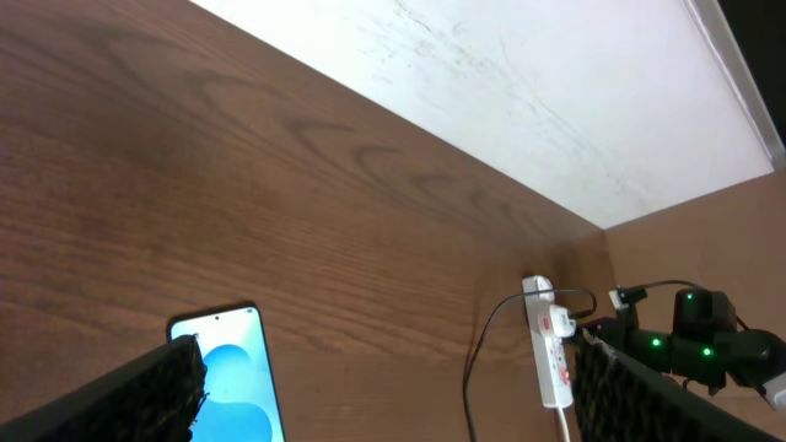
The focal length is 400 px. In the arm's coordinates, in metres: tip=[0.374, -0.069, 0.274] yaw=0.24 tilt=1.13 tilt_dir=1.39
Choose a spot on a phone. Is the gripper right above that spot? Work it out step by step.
Phone: at (238, 416)
Going straight down, the gripper lands at: (132, 413)
Error right in the picture ≈ 0.073 m
Error up in the picture ≈ 0.002 m
Picture right, in the arm's axes = (cos(yaw), sin(yaw)) = (cos(0.24), sin(0.24)) = (0.971, 0.238)
Picture up, in the arm's axes = (-sin(yaw), cos(yaw)) = (-0.238, 0.971)
Move = error right × picture right + error up × picture up = 0.073 × (0.971, 0.238) + 0.002 × (-0.238, 0.971) = (0.070, 0.019) m
Target = tip + move = (0.374, -0.069) + (0.070, 0.019) = (0.444, -0.050) m
Length of the move = √(0.070² + 0.019²) = 0.073 m
Lined up (within 0.02 m)? 0.073 ≥ 0.02, so no
